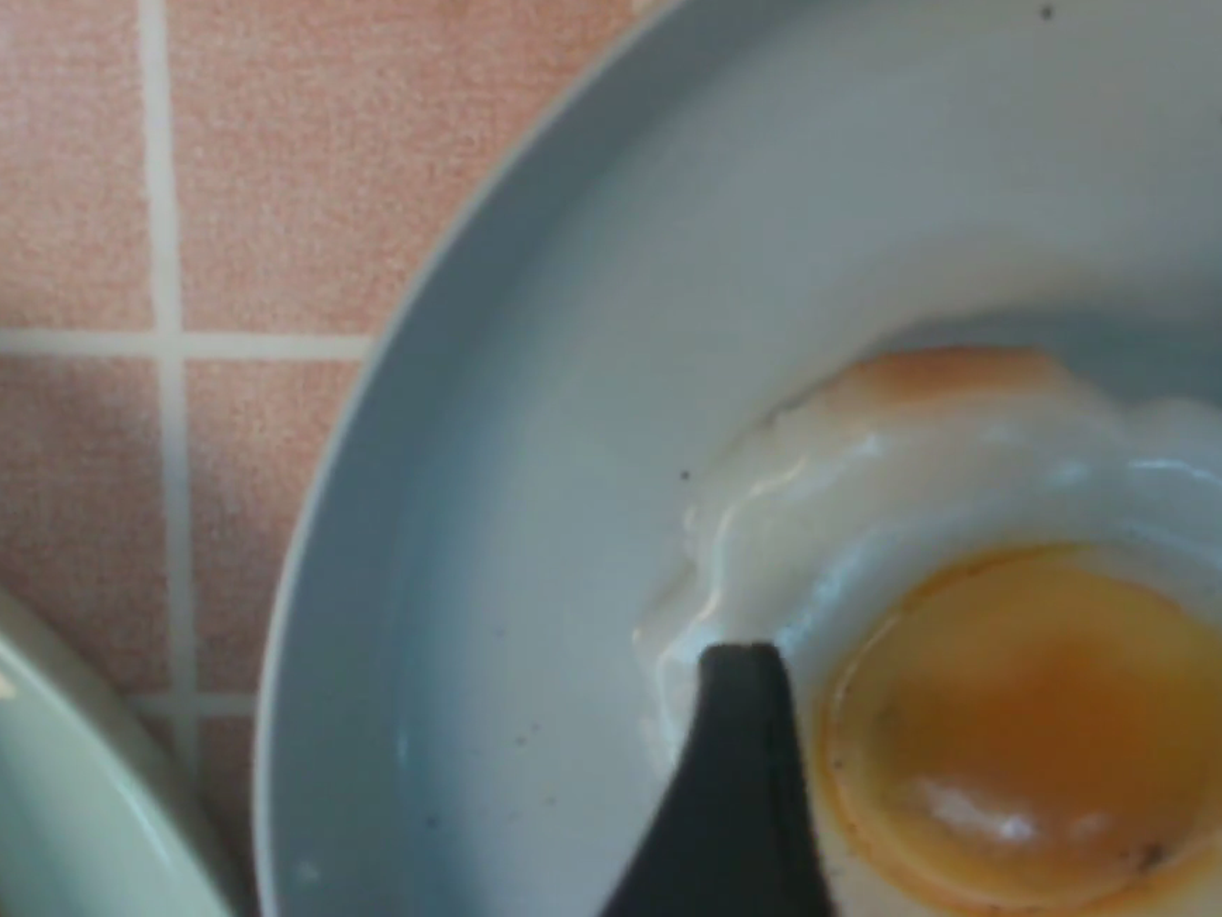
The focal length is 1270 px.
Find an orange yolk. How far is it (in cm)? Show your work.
Position in the image: (1045, 731)
Opposite edges: (869, 637), (1203, 850)
Apparent size = √((1203 − 869)² + (850 − 637)²) = 396 px
True size ≈ 3.7 cm
Depth = focal length × true size / apparent size = 1270 × 3.7 / 396 = 11.9 cm
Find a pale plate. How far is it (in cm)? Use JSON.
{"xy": [1070, 126], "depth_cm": 12.4}
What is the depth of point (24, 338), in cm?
13.4
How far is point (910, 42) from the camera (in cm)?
12.2
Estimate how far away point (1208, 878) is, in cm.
12.2
